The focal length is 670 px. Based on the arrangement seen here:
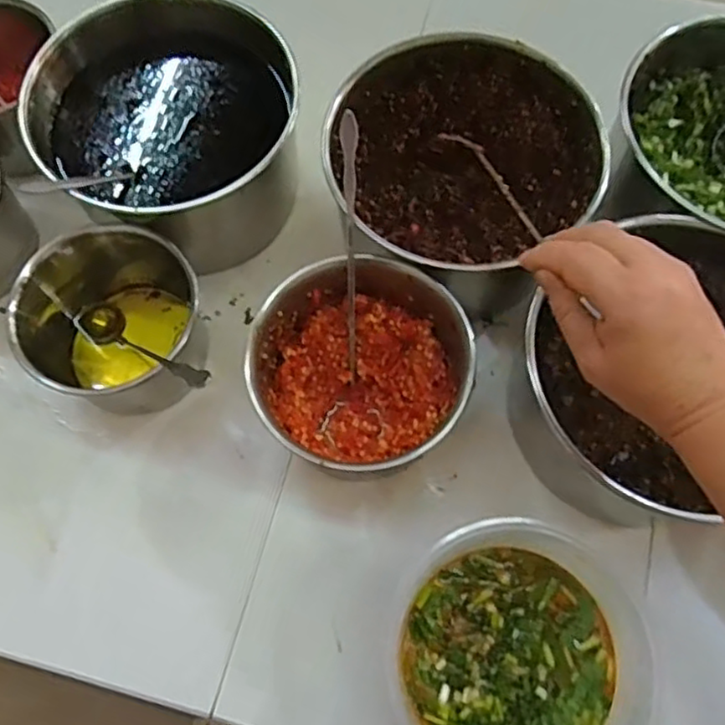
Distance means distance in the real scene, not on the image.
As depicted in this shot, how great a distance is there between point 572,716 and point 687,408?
0.753 ft

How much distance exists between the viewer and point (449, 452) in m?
0.557

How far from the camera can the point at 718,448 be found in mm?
328

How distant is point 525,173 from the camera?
0.575 metres

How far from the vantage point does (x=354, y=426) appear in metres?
0.541

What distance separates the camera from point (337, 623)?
509 millimetres

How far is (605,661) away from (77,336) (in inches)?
18.95

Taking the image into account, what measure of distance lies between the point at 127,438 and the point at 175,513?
0.076 metres

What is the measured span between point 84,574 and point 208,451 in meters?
0.130

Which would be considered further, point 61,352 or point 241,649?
point 61,352

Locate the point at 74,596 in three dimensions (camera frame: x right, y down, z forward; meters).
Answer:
(-0.220, 0.178, 0.511)

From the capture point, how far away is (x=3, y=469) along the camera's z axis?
1.826ft

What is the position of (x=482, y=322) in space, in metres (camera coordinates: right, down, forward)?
(0.107, -0.035, 0.597)

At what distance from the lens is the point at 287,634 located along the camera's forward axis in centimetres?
50.9

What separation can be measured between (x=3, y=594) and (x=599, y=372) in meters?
0.463

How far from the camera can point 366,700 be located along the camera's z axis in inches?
19.06

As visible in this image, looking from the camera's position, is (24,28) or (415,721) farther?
(24,28)

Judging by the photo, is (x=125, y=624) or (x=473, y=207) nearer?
(x=125, y=624)

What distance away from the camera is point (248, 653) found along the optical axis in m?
0.504

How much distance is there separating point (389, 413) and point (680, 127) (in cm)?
34.9

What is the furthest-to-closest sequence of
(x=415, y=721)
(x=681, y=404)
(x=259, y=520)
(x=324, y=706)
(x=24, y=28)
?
(x=24, y=28), (x=259, y=520), (x=324, y=706), (x=415, y=721), (x=681, y=404)

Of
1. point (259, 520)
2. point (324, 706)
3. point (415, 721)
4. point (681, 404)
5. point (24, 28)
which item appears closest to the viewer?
point (681, 404)

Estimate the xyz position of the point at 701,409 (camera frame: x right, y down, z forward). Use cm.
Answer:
(16.8, 2.4, 33.3)
